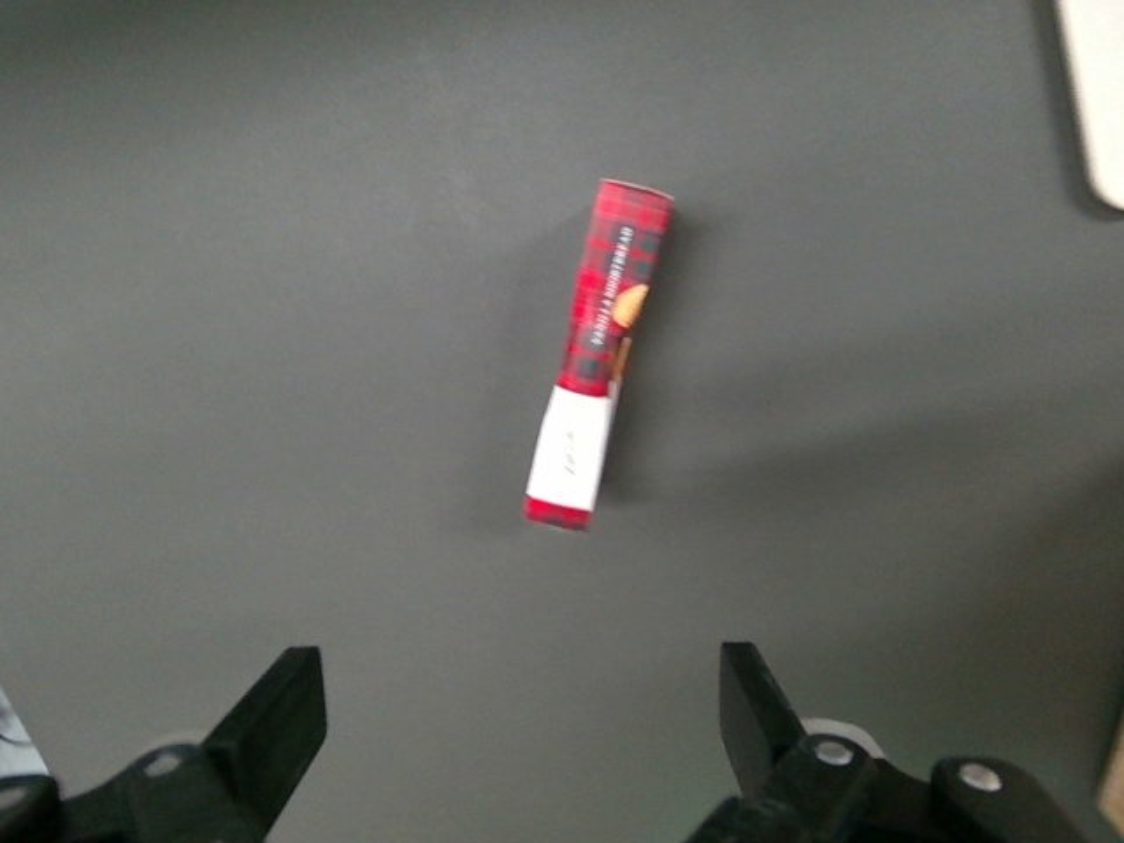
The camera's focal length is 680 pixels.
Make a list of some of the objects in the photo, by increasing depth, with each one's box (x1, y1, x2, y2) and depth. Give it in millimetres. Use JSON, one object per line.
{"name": "red snack box", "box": [525, 179, 673, 530], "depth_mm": 374}
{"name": "white printed paper", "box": [527, 386, 616, 511], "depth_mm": 414}

